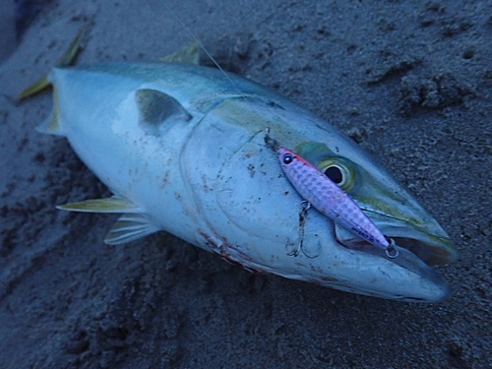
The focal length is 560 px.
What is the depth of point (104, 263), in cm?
39.8
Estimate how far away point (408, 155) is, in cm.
35.6
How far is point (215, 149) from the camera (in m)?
0.309
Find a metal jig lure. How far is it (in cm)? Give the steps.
Position in the image: (332, 200)
Edges: (267, 133), (397, 256)
Apparent size = sqrt((397 - 267)**2 + (256 - 133)**2) = 179 px
Actual size ~ 8.4 cm
Distance = focal length * actual size / apparent size = 560 * 8.4 / 179 = 26.3 cm
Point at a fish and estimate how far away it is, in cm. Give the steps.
Position in the image: (238, 177)
Edges: (26, 94), (448, 286)
Apparent size = sqrt((448 - 26)**2 + (286 - 94)**2) = 464 px
Actual size ~ 25.7 cm
Distance = focal length * actual size / apparent size = 560 * 25.7 / 464 = 31.0 cm
